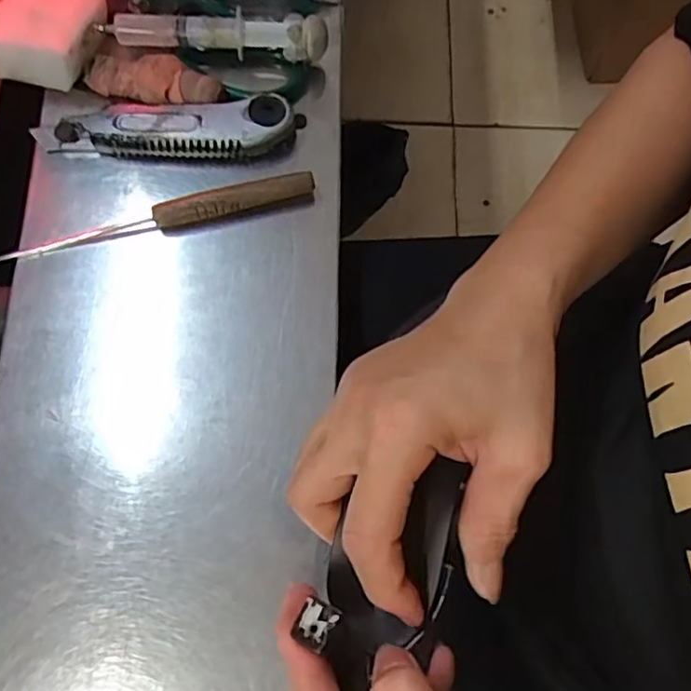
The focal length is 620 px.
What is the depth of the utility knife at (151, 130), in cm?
39.8
